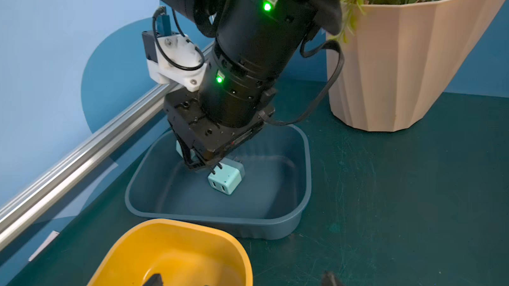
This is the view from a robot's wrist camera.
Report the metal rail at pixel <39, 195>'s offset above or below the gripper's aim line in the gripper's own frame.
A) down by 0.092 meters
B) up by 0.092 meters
A
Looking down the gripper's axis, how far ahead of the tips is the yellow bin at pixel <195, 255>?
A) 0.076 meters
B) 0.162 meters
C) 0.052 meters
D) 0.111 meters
D
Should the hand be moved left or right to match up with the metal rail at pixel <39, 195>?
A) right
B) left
B
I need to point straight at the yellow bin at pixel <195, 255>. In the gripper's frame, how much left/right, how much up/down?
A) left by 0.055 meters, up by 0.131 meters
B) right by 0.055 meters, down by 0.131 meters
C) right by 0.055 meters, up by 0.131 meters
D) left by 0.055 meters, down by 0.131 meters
D
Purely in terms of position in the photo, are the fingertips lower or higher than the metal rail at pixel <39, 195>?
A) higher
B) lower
B
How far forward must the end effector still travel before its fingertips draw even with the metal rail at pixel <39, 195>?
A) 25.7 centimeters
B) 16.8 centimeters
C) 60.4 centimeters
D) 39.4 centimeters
B
